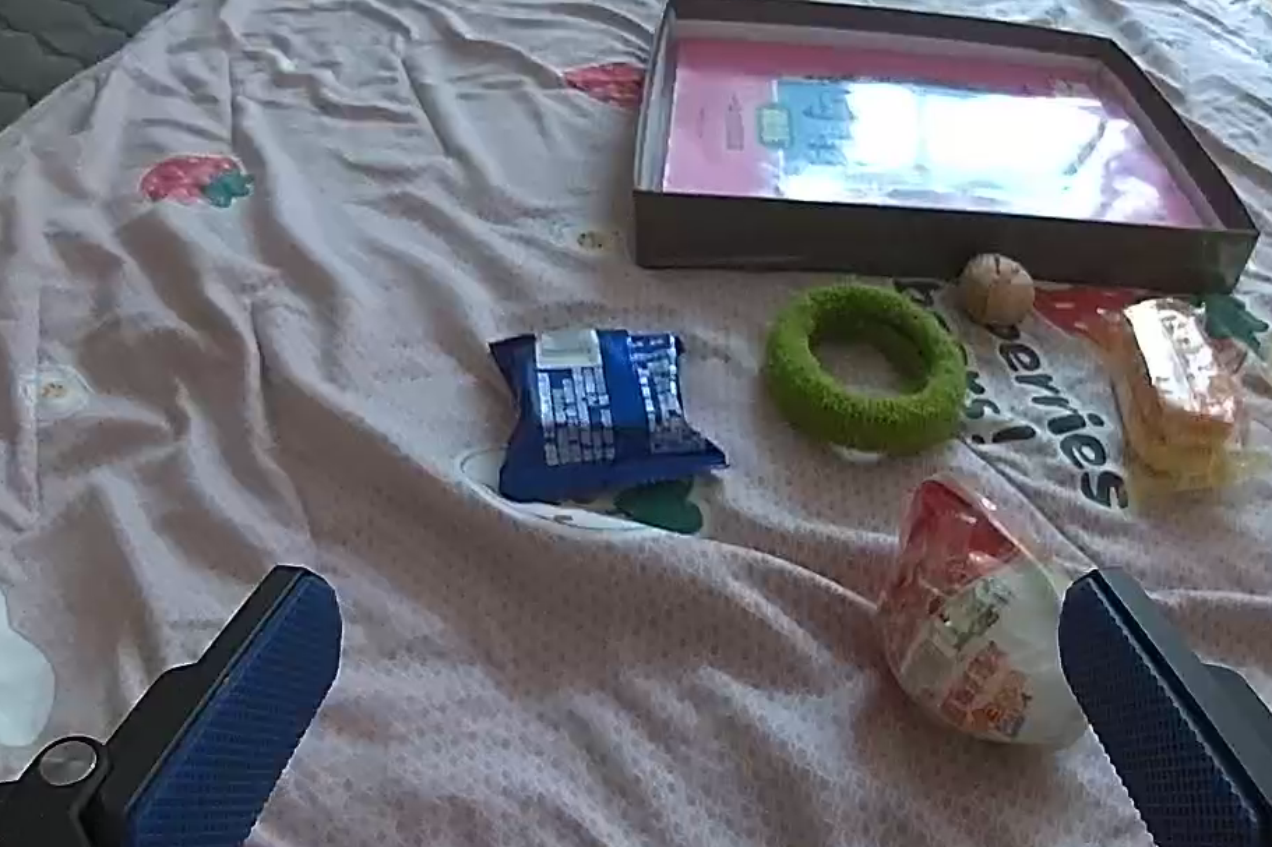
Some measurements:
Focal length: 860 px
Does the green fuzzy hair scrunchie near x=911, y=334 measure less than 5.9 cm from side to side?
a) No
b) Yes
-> a
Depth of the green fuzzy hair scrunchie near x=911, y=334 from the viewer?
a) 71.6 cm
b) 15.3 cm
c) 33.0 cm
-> c
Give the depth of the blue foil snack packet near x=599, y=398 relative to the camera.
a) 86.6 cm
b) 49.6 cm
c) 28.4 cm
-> c
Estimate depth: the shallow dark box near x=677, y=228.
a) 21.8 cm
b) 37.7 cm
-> b
